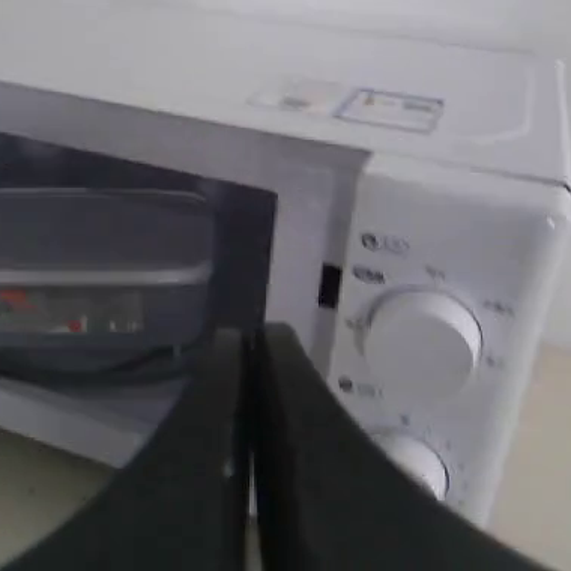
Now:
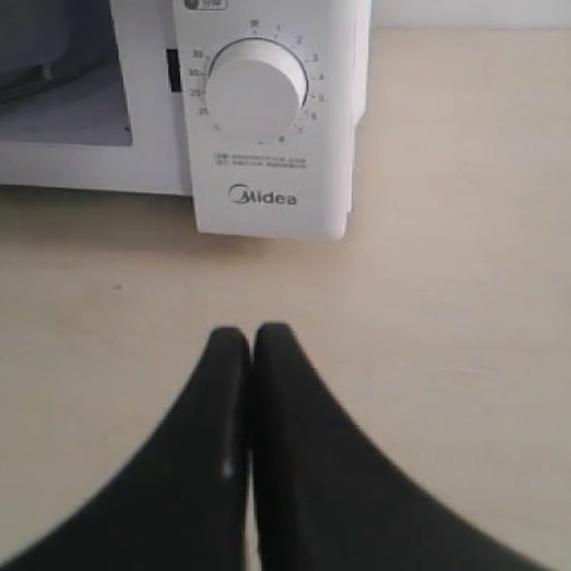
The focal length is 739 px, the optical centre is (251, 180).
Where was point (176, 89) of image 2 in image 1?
hidden
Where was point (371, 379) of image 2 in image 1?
out of view
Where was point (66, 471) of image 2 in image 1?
out of view
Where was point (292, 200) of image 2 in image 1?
out of view
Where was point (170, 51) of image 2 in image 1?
hidden
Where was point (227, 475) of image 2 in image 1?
on the gripper
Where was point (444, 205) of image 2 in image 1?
out of view
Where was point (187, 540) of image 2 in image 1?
on the gripper
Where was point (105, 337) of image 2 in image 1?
out of view
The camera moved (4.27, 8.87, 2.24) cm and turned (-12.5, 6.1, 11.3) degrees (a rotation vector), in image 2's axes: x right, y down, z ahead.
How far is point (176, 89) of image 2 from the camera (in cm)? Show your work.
Match in image 1: hidden, so can't triangulate
Depth by eye ≈ 37.3 cm
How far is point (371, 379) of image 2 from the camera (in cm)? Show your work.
Match in image 1: out of view, so can't triangulate
Depth by eye ≈ 33.8 cm
